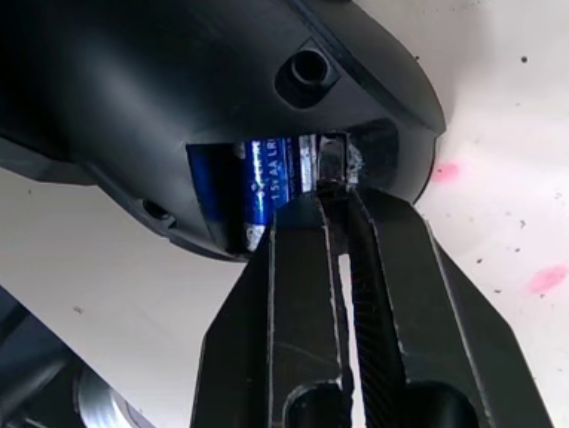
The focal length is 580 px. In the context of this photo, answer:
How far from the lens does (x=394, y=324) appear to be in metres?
0.07

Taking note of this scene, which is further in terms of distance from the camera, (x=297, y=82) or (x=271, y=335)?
(x=297, y=82)

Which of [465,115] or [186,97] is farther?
[465,115]

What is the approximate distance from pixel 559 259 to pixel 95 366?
5.21 inches

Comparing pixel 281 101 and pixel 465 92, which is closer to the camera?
pixel 281 101

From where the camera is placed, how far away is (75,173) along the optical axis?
121mm

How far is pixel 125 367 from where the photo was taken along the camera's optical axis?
0.18 m

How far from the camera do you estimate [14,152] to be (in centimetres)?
10.9

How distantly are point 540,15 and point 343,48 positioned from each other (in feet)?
0.15

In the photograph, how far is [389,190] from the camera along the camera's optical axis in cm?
11.3

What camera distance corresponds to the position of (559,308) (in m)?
0.14

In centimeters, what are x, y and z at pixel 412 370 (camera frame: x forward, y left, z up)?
(6.0, -1.3, -1.6)

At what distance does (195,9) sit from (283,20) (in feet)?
0.04

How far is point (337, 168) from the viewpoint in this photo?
109 mm

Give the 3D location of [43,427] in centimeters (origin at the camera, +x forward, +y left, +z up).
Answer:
(37.4, 15.1, -13.4)

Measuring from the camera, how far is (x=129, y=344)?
0.588ft

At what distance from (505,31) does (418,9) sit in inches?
0.69

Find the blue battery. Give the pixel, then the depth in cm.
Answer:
[254, 187], 11.4 cm
